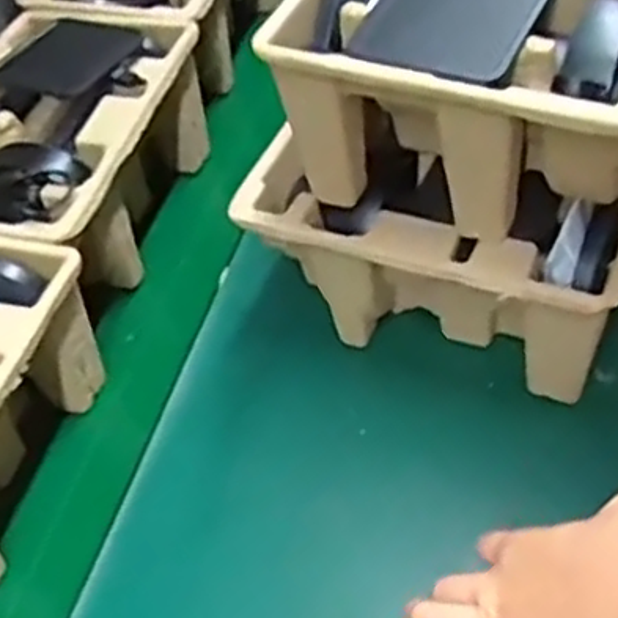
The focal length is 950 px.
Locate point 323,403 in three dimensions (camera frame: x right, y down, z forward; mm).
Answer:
(9, 60, 602)

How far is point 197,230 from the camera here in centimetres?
76.6

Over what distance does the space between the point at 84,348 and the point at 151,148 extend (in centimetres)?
20.2

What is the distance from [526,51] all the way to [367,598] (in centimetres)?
31.1

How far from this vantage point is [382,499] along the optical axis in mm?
566

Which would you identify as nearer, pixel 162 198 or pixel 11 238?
pixel 11 238

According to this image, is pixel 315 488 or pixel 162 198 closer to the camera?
pixel 315 488

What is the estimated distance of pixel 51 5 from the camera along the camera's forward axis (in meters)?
0.743

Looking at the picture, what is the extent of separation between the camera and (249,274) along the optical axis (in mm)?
658

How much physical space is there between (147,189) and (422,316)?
25.1 cm

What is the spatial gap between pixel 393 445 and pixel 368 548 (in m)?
0.066

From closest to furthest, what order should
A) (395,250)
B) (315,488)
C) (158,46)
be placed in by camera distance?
1. (395,250)
2. (315,488)
3. (158,46)

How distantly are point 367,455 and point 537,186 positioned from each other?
0.194m

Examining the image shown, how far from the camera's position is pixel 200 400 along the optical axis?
60.9 cm

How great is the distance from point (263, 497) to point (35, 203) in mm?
231

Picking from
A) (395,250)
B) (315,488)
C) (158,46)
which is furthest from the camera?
(158,46)

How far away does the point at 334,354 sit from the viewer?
61.9cm

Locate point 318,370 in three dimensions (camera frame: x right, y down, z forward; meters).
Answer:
(0.006, 0.040, 0.614)

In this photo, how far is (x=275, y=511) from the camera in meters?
0.573

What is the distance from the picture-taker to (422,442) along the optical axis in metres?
0.581

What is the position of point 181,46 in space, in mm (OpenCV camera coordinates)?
(-89, -185, 692)

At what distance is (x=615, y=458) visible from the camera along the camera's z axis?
1.844 ft

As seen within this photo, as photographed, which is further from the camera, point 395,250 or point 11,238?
point 11,238
